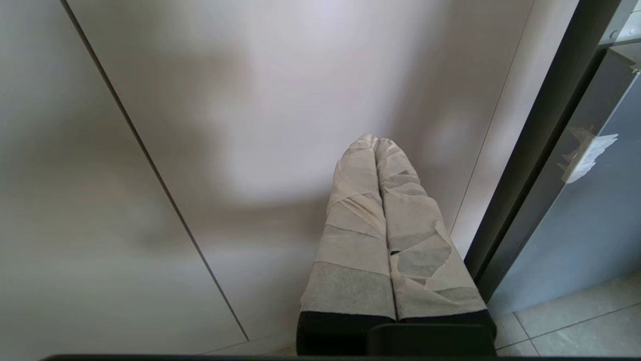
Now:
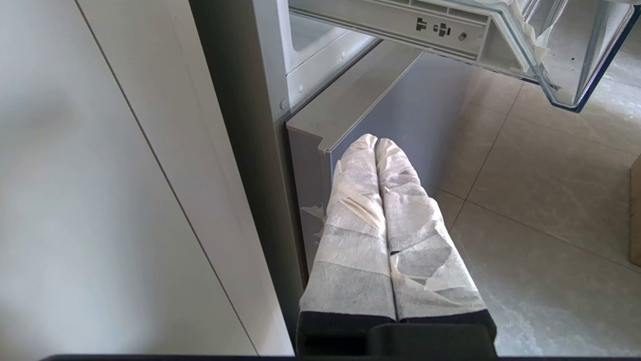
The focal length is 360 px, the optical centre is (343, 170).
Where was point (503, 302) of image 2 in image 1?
[606, 326]
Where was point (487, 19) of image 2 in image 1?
out of view
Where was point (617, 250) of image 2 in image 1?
out of view
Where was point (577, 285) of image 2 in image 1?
out of view
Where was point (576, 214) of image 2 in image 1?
out of view
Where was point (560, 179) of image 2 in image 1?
out of view
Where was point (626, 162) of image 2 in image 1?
out of view
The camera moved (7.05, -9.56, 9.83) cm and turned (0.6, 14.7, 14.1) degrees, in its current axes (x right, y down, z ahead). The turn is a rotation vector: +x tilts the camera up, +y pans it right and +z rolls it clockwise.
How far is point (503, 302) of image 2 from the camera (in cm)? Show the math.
In image 1: (606, 326)
Lens distortion: small
With the camera's turn undone = (606, 326) rotated by (-0.6, -14.7, -14.1) degrees = (510, 259)
Shift in y = 259 - 302 = -43 px
Pixels from centre = 259 - 170 = 89 px
Depth = (focal length * move down - pixels from centre * move ahead) / shift = (360 * (-9.56) - 89 * 9.83) / (-43) = (-3441.6 - 874.87) / (-43) = -4316.47 / (-43) = 100.4 cm
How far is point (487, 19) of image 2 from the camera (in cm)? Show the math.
In image 1: out of view, so can't triangulate
Depth ≈ 24.2 cm
